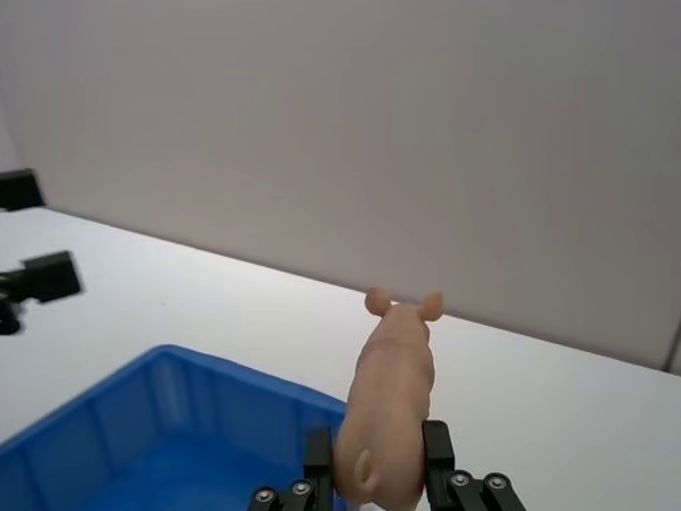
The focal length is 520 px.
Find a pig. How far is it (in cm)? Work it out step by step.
Location: (380, 461)
Edge pixels: (346, 414), (424, 420)
Apparent size = √((424 − 346)² + (420 − 414)²) = 78 px
Physical size ≈ 2.5 cm
Depth = focal length × physical size / apparent size = 520 × 2.5 / 78 = 16.7 cm
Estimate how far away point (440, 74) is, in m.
0.479
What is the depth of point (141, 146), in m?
0.681
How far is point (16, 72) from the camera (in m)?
0.723
